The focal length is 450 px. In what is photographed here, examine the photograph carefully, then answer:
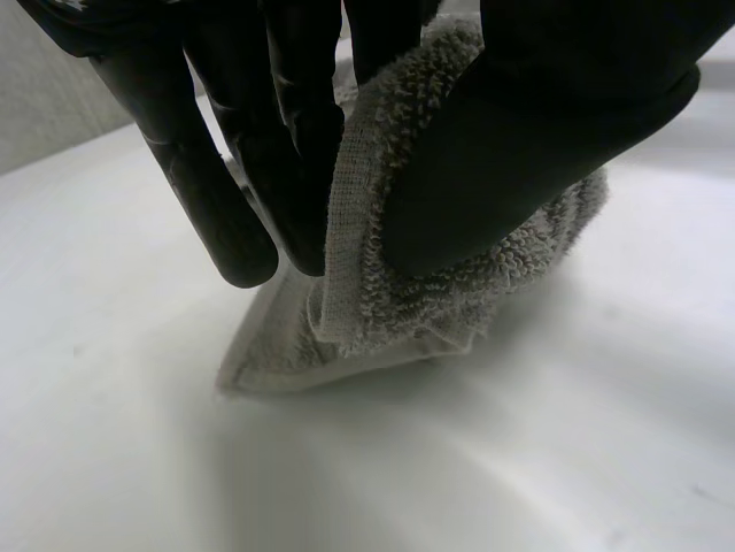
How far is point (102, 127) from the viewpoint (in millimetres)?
662

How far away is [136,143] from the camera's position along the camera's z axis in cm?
60.0

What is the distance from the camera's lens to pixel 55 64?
602 mm

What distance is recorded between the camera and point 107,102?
2.153 ft

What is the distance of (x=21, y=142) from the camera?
1.989ft

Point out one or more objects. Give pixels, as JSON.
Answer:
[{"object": "towel", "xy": [379, 276]}]
